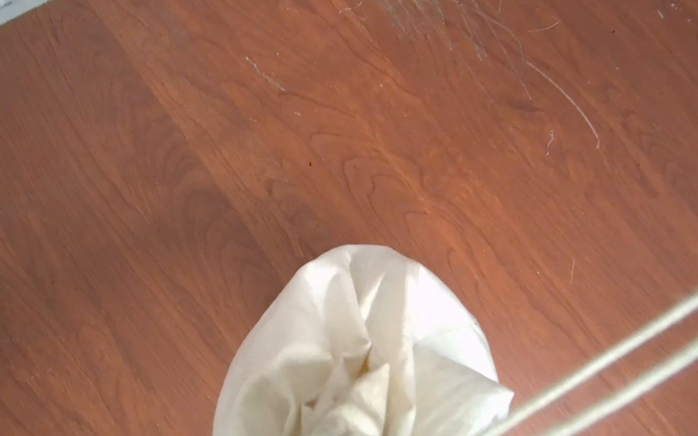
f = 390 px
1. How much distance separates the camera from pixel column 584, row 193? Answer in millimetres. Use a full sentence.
Pixel column 584, row 193 sits 401 millimetres from the camera.
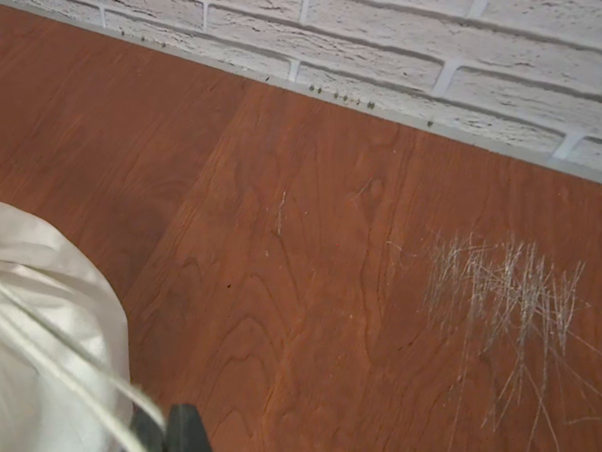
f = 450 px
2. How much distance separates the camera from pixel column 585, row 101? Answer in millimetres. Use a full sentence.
Pixel column 585, row 101 sits 568 millimetres from the camera.
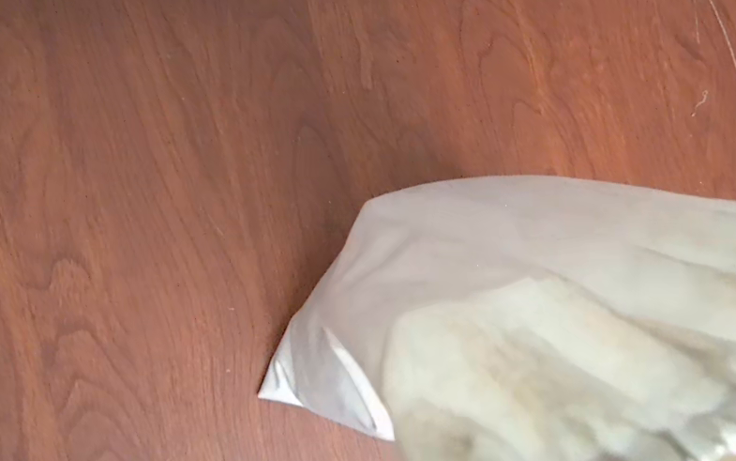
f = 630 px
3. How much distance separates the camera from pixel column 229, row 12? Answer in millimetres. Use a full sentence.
Pixel column 229, row 12 sits 369 millimetres from the camera.
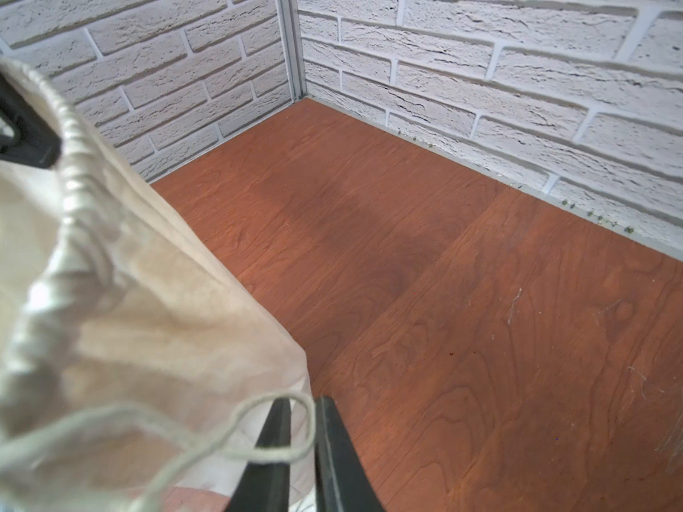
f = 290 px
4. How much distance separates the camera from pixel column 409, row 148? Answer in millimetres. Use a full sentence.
Pixel column 409, row 148 sits 570 millimetres from the camera.
